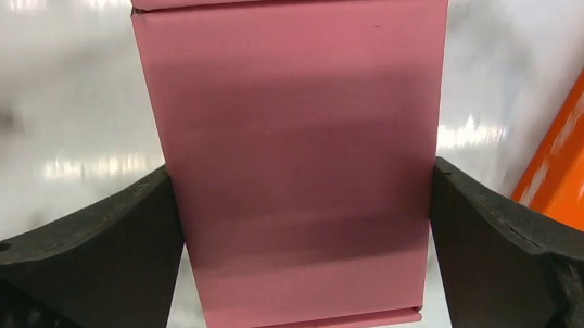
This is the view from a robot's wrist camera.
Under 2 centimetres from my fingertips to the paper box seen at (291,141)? nope
